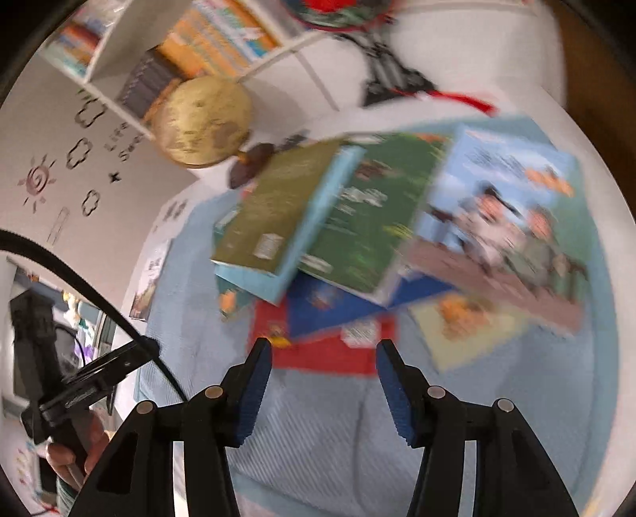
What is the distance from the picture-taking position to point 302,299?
254 mm

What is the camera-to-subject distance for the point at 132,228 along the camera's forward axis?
132.7 centimetres

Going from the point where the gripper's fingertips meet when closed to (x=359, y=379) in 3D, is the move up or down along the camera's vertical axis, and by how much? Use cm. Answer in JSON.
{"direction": "down", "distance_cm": 4.8}

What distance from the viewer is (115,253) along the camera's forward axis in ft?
4.014

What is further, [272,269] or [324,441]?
[272,269]

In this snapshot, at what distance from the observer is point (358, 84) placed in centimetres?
36.6

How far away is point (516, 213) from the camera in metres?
0.167

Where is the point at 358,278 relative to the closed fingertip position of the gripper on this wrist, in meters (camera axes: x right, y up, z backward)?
(0.032, 0.040, -0.086)

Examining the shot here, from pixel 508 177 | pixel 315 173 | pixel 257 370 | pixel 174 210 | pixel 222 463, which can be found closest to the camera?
pixel 222 463

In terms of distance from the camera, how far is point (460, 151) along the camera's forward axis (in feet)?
0.711

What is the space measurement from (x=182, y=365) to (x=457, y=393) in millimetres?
375

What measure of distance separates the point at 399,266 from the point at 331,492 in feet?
0.710

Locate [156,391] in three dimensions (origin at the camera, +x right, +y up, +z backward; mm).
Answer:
(-308, -205, -350)

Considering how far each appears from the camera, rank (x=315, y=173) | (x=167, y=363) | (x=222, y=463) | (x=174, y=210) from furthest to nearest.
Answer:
(x=174, y=210) > (x=167, y=363) > (x=315, y=173) > (x=222, y=463)

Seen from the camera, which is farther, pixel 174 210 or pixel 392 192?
pixel 174 210

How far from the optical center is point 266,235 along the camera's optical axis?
11.36 inches

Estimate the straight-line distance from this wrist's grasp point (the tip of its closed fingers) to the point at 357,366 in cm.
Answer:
8.8

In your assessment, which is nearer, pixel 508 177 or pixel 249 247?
pixel 508 177

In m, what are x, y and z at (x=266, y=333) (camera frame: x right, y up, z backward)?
(-0.061, -0.058, -0.267)

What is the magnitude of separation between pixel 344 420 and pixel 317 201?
0.755 ft

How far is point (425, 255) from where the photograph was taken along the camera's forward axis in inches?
7.73

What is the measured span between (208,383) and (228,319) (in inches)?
3.78

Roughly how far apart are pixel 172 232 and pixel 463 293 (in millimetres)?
720

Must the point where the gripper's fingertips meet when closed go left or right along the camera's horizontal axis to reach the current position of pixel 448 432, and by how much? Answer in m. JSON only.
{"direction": "right", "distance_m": 0.036}

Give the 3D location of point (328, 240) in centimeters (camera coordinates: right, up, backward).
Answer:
(0.8, 4.3, -24.9)

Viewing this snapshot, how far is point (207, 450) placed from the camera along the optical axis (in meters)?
0.050

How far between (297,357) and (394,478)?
0.149m
